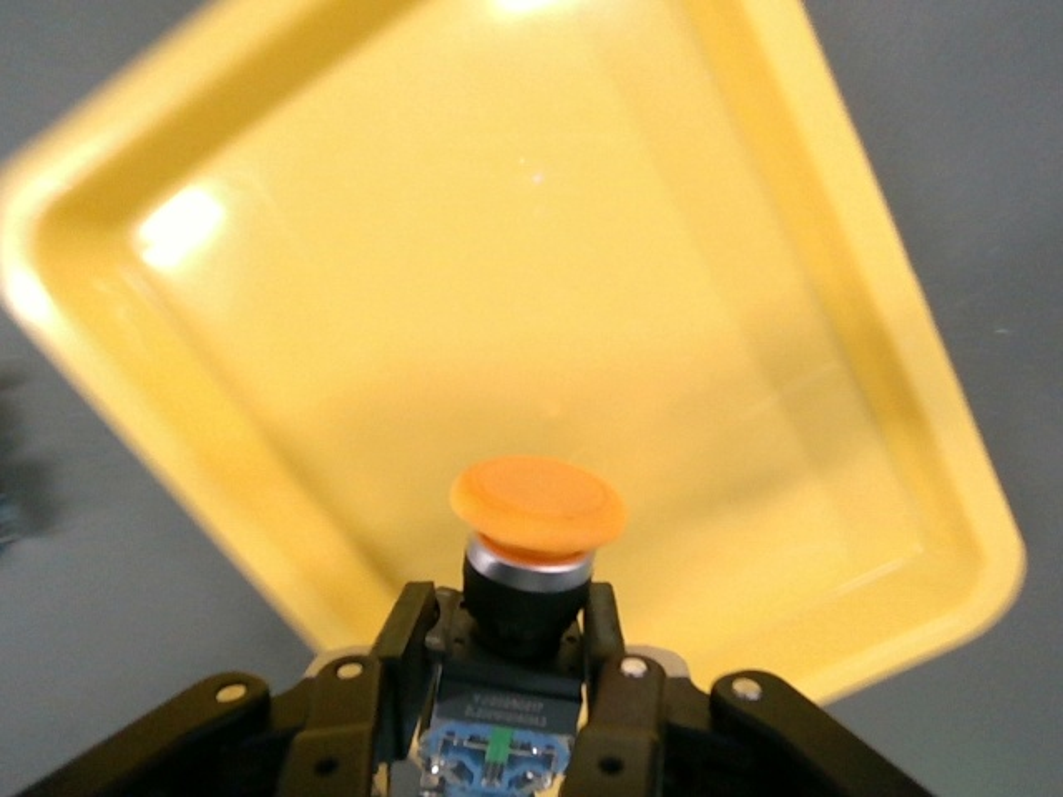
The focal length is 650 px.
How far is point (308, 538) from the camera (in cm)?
26.2
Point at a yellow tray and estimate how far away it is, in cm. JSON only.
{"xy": [356, 249], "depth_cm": 23.4}
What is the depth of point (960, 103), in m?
0.22
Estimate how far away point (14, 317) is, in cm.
25.0
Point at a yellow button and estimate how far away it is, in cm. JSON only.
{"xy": [540, 510], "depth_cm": 13.5}
